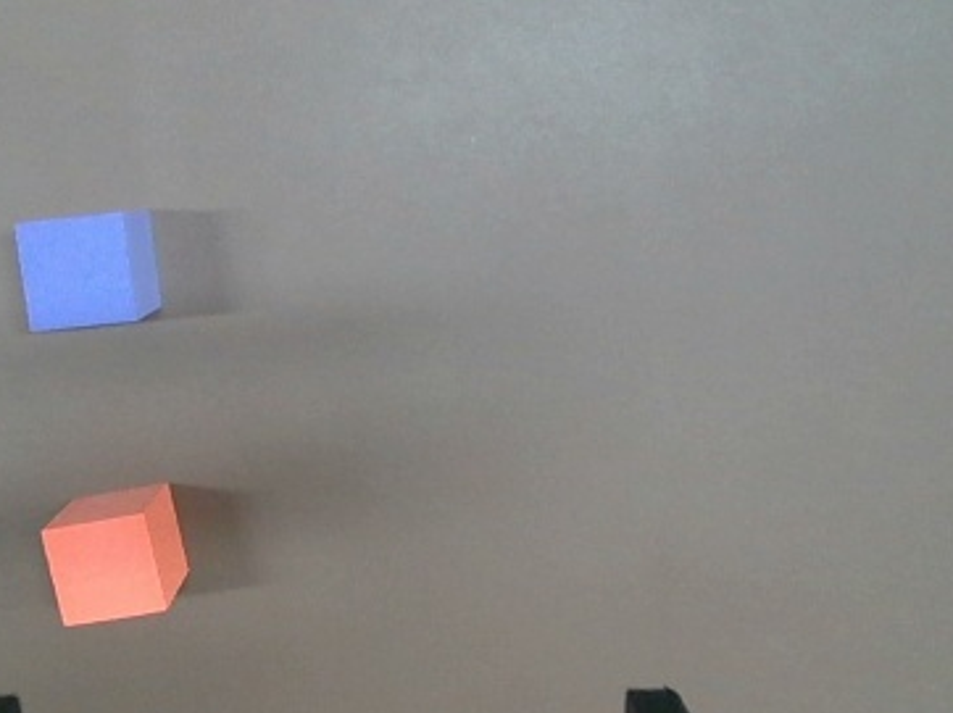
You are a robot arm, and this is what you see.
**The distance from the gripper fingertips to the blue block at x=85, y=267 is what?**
Around 42.7 cm.

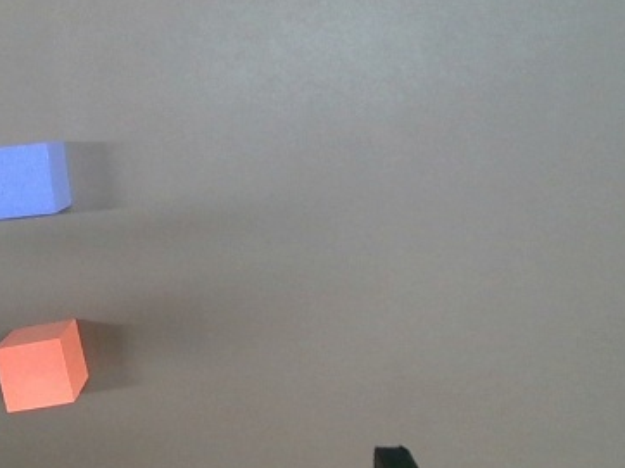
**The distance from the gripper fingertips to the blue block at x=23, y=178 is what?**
Around 43.2 cm.

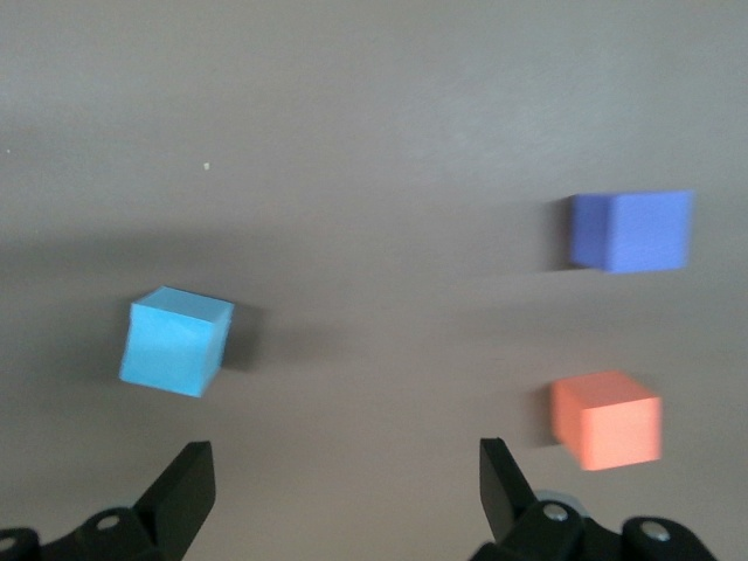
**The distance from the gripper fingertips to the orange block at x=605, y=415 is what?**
Around 30.0 cm.

